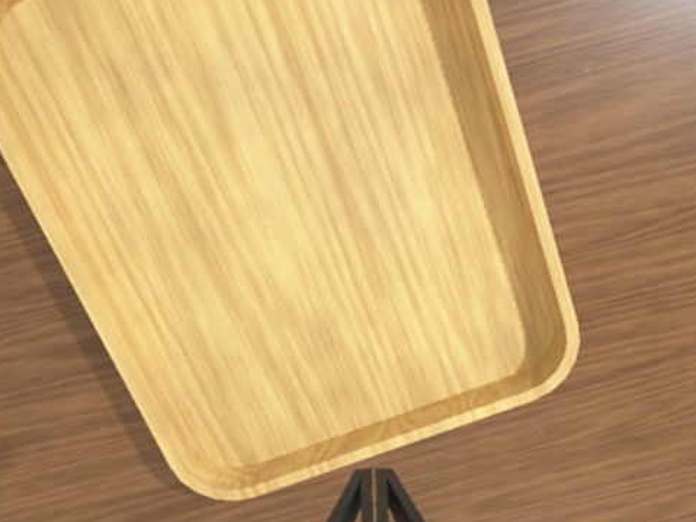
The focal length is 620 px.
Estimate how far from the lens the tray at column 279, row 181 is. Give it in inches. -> 13.2 in
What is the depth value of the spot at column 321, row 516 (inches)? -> 15.7 in
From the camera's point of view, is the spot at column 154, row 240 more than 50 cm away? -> nope
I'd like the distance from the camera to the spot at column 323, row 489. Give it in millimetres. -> 392 mm
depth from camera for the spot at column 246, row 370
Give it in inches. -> 14.4 in
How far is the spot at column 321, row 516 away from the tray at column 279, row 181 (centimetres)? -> 21.7 cm
